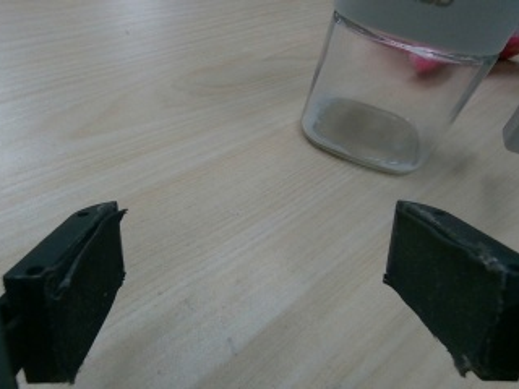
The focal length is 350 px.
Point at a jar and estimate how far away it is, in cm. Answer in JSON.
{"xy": [391, 89], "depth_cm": 17.6}
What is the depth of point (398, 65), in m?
0.168
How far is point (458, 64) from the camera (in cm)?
15.8
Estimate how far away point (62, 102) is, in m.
0.224
